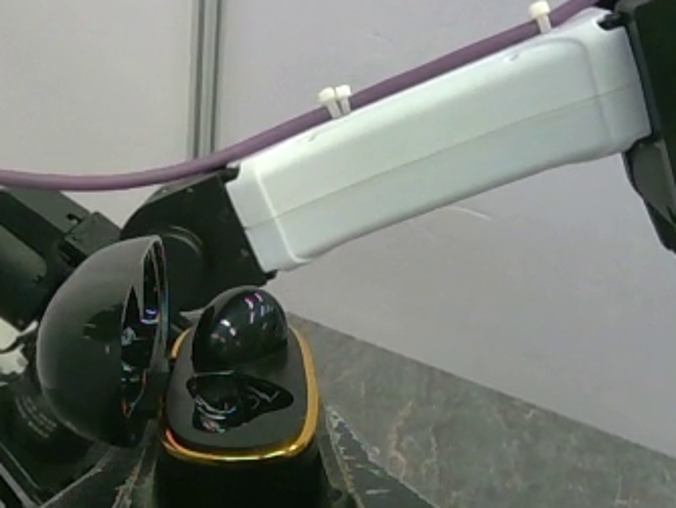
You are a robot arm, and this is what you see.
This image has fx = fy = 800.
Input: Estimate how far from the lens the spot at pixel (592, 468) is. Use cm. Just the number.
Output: 72.7
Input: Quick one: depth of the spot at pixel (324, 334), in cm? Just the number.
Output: 92.3
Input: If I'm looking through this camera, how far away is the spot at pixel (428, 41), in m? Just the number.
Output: 0.845
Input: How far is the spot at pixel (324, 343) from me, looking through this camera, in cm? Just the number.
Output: 89.9
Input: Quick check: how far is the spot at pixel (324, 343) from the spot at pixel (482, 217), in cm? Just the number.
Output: 22.0
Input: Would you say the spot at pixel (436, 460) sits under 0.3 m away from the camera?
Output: nope
